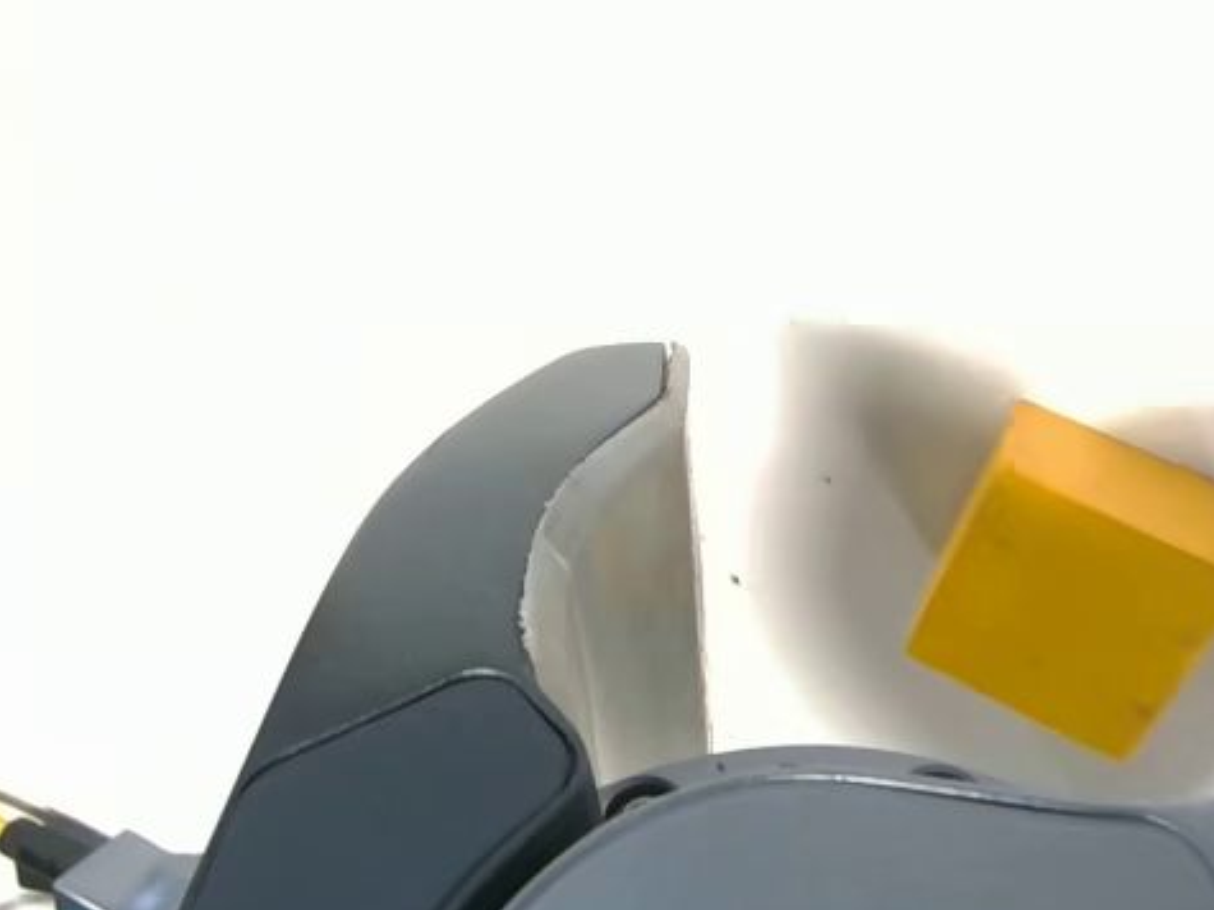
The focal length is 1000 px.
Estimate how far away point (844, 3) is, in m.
0.18
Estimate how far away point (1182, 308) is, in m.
0.17
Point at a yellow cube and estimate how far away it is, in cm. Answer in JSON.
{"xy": [1077, 576], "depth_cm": 15.3}
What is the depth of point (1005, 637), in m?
0.16
